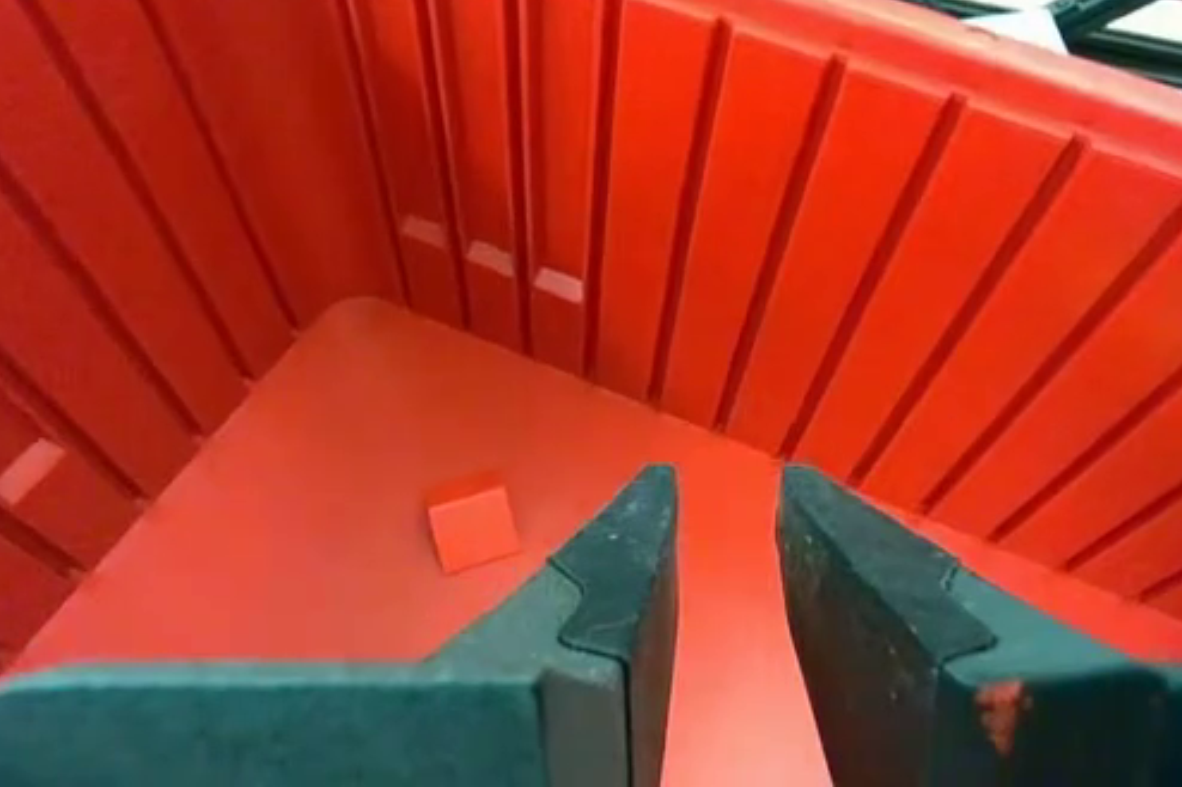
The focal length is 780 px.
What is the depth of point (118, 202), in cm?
24.5
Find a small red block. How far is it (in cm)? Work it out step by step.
Position in the image: (467, 508)
Edge pixels: (460, 482), (482, 563)
Size in pixels = sqrt((482 - 460)**2 + (563 - 482)**2) = 84 px
Physical size ~ 3.4 cm
Depth = focal length * physical size / size in pixels = 780 * 3.4 / 84 = 31.6 cm
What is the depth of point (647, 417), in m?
0.36
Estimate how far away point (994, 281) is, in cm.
23.5
